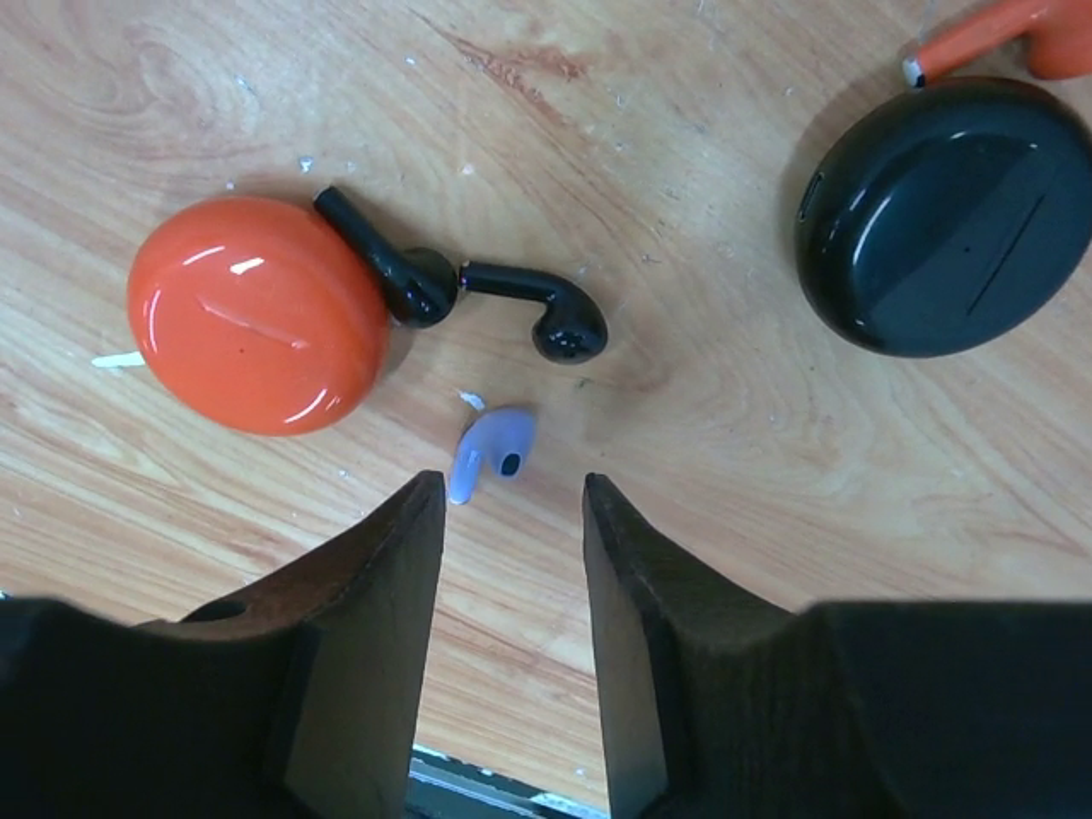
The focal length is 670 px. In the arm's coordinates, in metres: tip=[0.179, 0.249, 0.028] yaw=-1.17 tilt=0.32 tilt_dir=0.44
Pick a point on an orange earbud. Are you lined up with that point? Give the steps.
Orange earbud: pixel (1067, 46)
Where the gripper would land: (514, 461)
Error right in the picture ≈ 0.089 m
Error up in the picture ≈ 0.088 m
Picture right, in the arm's axes = (cos(yaw), sin(yaw)) = (cos(-1.17), sin(-1.17)) = (0.390, -0.921)
Picture up, in the arm's axes = (-sin(yaw), cos(yaw)) = (0.921, 0.390)
Move = error right × picture right + error up × picture up = 0.089 × (0.390, -0.921) + 0.088 × (0.921, 0.390) = (0.116, -0.048) m
Target = tip + move = (0.179, 0.249) + (0.116, -0.048) = (0.295, 0.201) m
Length of the move = √(0.116² + (-0.048)²) = 0.126 m
Lined up (within 0.02 m)? 0.126 ≥ 0.02, so no
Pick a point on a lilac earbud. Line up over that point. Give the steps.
Lilac earbud: pixel (499, 439)
Where the gripper would land: (514, 461)
Error right in the picture ≈ -0.003 m
Error up in the picture ≈ 0.006 m
Picture right, in the arm's axes = (cos(yaw), sin(yaw)) = (cos(-1.17), sin(-1.17)) = (0.390, -0.921)
Picture up, in the arm's axes = (-sin(yaw), cos(yaw)) = (0.921, 0.390)
Move = error right × picture right + error up × picture up = -0.003 × (0.390, -0.921) + 0.006 × (0.921, 0.390) = (0.004, 0.005) m
Target = tip + move = (0.179, 0.249) + (0.004, 0.005) = (0.183, 0.254) m
Length of the move = √(0.004² + 0.005²) = 0.006 m
Lined up before moving (within 0.02 m)? 0.006 < 0.02, so yes
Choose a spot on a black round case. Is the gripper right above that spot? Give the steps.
Black round case: pixel (946, 214)
Where the gripper would land: (514, 461)
Error right in the picture ≈ 0.074 m
Error up in the picture ≈ 0.064 m
Picture right, in the arm's axes = (cos(yaw), sin(yaw)) = (cos(-1.17), sin(-1.17)) = (0.390, -0.921)
Picture up, in the arm's axes = (-sin(yaw), cos(yaw)) = (0.921, 0.390)
Move = error right × picture right + error up × picture up = 0.074 × (0.390, -0.921) + 0.064 × (0.921, 0.390) = (0.088, -0.043) m
Target = tip + move = (0.179, 0.249) + (0.088, -0.043) = (0.267, 0.206) m
Length of the move = √(0.088² + (-0.043)²) = 0.098 m
Lined up (within 0.02 m)? 0.098 ≥ 0.02, so no
